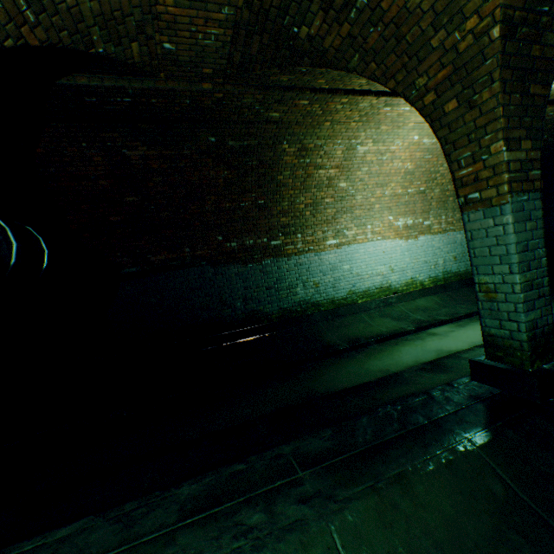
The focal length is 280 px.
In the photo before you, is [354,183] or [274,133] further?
[354,183]

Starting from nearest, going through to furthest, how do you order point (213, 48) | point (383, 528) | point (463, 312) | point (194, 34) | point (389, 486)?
point (383, 528), point (389, 486), point (194, 34), point (213, 48), point (463, 312)

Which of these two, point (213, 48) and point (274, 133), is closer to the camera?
point (213, 48)

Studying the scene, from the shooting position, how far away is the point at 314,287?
7406 mm

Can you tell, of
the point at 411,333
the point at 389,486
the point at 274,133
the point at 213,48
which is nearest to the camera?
the point at 389,486

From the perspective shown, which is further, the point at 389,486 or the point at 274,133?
the point at 274,133

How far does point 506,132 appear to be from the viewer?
245 cm

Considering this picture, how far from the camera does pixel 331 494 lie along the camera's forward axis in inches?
73.0

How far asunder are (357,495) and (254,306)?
524 cm

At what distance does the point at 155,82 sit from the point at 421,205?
763 cm

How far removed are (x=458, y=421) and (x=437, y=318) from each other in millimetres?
5242

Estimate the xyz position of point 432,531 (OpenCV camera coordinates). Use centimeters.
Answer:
(92, 151, 165)

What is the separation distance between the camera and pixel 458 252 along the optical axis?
901cm

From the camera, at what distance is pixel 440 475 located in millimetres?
1902

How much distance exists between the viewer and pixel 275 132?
5.57 m

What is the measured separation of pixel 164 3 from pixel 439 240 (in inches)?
346

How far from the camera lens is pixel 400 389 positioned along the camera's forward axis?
367cm

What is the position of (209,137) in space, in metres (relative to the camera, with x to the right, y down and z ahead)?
(-1.28, -2.66, 5.27)

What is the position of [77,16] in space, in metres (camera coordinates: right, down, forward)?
(-1.82, -2.38, 2.53)

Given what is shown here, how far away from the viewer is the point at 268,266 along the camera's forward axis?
701 cm

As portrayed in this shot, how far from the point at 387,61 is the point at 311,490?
13.1 feet

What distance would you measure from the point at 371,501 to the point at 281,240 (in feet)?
19.2

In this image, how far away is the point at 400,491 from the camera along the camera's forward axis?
1.82m
